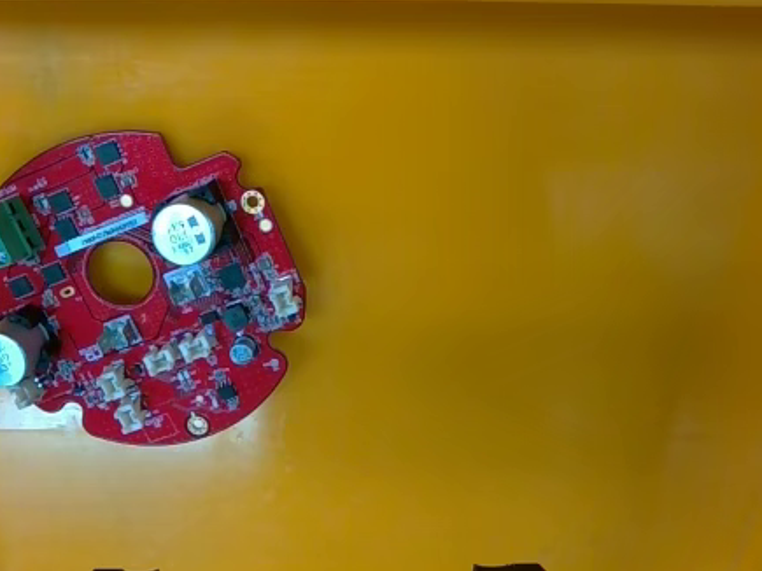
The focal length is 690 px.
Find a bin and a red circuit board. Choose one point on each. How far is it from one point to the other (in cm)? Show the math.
Bin: at (500, 76), depth ~ 17.1 cm
Red circuit board: at (253, 261), depth ~ 18.4 cm
Gap in the image plane ~ 7.8 cm
Depth gap = 18.4 - 17.1 = 1.3 cm
Total distance = sqrt(gap in the image plane**2 + depth gap**2) = sqrt(7.8**2 + 1.3**2) = 7.9 cm
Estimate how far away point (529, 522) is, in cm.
23.9
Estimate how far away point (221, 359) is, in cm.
19.3
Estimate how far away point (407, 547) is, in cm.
24.5
